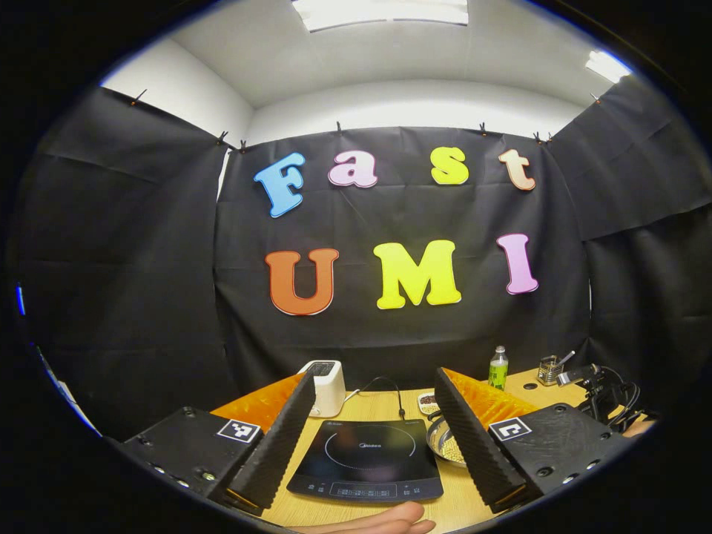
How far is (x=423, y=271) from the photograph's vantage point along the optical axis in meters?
0.89

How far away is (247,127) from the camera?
151.2 centimetres

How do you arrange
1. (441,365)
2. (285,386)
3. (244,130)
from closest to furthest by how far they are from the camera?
(285,386), (441,365), (244,130)

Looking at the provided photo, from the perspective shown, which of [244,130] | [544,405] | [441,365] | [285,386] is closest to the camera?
[285,386]

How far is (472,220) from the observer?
897 mm

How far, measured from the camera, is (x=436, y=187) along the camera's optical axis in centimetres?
92.7

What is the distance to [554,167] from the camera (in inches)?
32.64

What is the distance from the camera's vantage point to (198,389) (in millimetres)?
656

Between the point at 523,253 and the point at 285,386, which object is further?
the point at 523,253

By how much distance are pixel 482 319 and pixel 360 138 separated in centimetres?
106.2

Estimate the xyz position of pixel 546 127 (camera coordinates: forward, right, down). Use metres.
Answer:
(0.963, 1.301, -1.148)

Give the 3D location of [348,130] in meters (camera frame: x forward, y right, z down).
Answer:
(0.979, -0.056, -0.750)

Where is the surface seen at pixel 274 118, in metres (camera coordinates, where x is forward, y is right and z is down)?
(1.472, -0.698, -1.350)

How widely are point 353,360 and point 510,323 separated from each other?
2.197ft

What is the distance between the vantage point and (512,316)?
0.81m

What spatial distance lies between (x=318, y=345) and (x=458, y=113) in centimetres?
173.3

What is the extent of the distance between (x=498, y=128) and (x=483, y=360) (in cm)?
144.4

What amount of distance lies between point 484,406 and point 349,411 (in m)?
0.68

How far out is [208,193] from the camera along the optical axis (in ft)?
2.90

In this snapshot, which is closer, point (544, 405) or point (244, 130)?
point (544, 405)

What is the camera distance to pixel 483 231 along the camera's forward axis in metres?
0.88

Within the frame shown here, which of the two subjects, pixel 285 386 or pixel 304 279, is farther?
pixel 304 279

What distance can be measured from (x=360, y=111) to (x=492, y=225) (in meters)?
1.26
